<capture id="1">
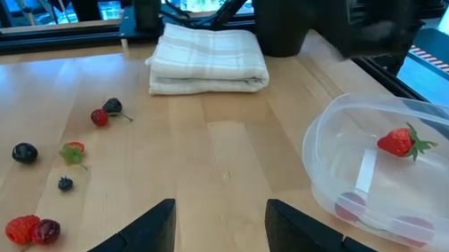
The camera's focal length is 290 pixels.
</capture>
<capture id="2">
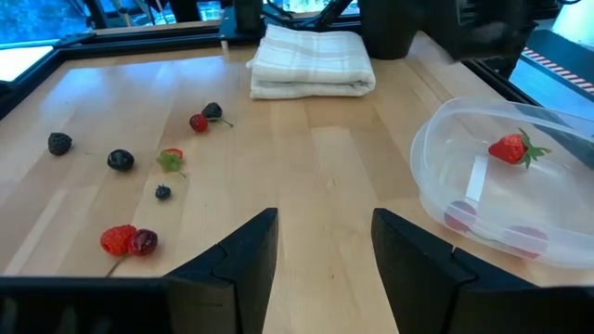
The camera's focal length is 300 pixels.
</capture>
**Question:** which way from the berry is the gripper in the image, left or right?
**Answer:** right

